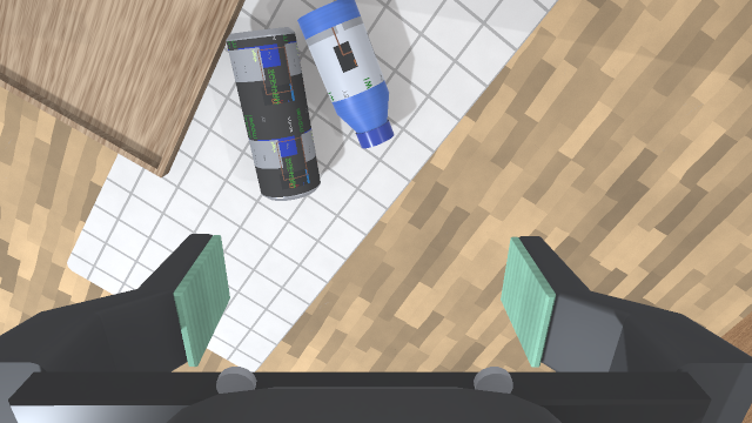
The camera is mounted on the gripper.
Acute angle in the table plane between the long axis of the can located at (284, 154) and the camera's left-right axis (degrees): 84
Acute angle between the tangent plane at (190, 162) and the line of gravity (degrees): 90
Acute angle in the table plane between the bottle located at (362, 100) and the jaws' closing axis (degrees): 68
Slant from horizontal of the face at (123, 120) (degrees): 0
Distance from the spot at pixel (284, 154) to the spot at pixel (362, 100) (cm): 8
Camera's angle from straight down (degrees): 24
